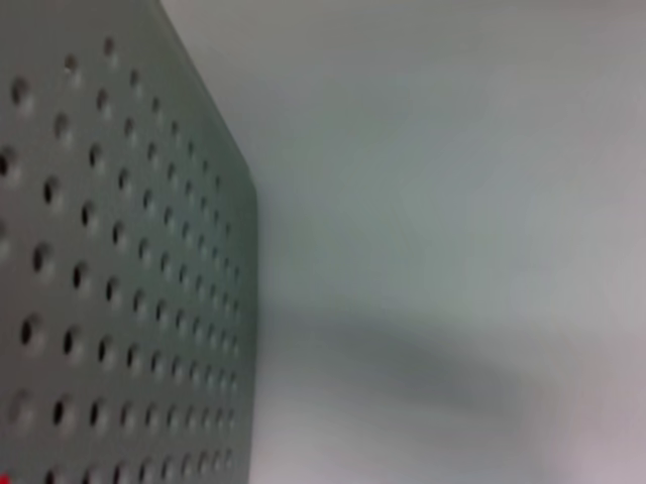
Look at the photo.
* **farthest of pixel [348, 151] and pixel [511, 393]:** pixel [348, 151]
* **closest between pixel [110, 382] and pixel [474, 364]:** pixel [110, 382]
* **viewer distance to pixel [532, 414] (mm):** 192
* **pixel [97, 306] z-depth (mm):** 101
* **depth to pixel [478, 86] (mm):** 225
* **3D distance between pixel [532, 414] and pixel [511, 393] (mm):** 9
* **dist pixel [478, 86] to pixel [348, 151] (mm):** 53
* **distance from pixel [474, 364] to pixel [97, 306] (mm):** 133
